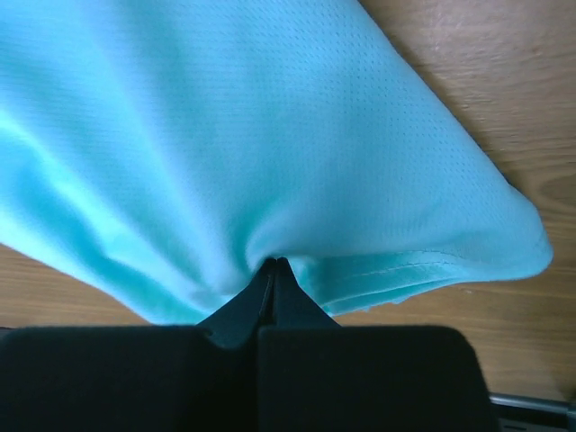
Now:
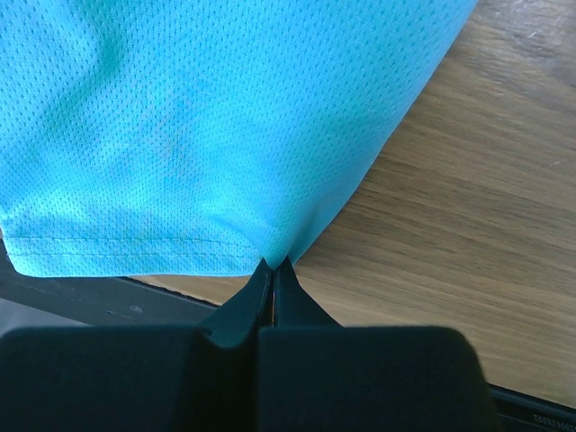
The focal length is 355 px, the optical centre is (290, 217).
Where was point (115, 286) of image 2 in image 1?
hidden
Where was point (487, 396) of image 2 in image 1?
on the gripper
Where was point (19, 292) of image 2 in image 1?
hidden
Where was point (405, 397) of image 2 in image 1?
on the gripper
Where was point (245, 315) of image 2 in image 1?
on the gripper
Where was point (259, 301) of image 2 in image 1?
on the gripper
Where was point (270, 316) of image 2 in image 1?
on the gripper
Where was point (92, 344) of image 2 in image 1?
on the gripper
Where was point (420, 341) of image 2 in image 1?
on the gripper
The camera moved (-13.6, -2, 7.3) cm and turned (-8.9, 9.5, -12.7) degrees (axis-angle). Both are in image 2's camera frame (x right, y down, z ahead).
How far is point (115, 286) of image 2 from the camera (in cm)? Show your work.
Match in image 1: hidden, so can't triangulate
Depth ≈ 22.9 cm
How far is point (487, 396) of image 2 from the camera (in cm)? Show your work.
Match in image 1: it moves with the camera, so can't triangulate
Depth ≈ 3.0 cm
